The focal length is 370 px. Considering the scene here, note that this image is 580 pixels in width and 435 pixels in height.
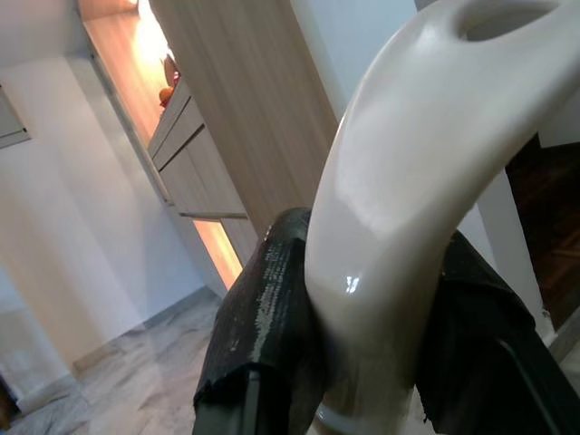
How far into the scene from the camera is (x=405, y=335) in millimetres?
61

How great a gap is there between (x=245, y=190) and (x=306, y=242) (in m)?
0.996

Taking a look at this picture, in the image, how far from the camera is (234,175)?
1.039m

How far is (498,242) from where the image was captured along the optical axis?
929mm

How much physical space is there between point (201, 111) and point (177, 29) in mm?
210

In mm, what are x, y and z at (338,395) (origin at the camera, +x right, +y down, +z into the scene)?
(9, 35, 69)

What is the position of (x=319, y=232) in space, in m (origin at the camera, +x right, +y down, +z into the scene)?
(0.005, 0.003, 0.062)

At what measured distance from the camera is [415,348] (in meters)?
0.064

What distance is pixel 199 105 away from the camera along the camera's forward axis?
1.005 metres

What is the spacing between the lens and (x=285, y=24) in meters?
1.041

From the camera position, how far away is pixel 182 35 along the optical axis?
947 mm

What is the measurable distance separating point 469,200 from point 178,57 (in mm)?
1041

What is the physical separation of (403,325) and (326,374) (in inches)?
0.67

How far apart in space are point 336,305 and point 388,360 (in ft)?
0.047

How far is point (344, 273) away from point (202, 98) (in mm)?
1022

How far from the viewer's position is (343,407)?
70 millimetres

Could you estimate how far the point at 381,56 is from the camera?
66 mm

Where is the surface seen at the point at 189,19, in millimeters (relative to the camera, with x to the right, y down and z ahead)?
(-260, -498, 950)
